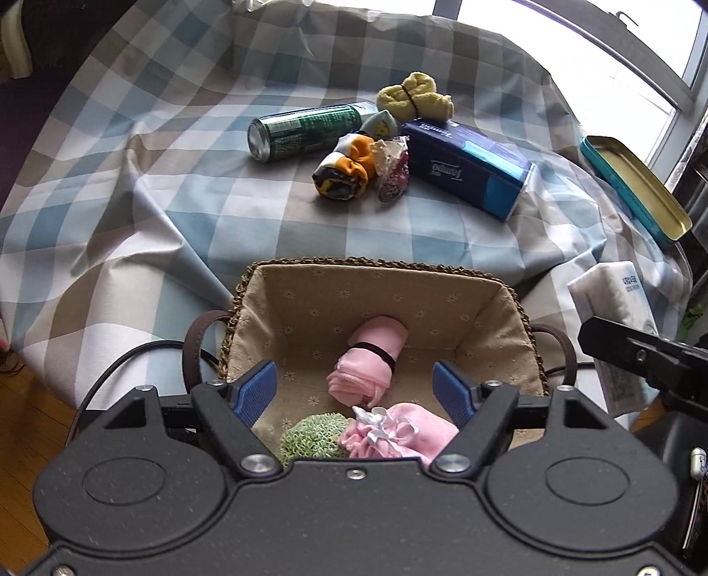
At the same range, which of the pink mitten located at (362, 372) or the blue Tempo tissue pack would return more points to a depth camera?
the blue Tempo tissue pack

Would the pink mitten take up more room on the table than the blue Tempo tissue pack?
no

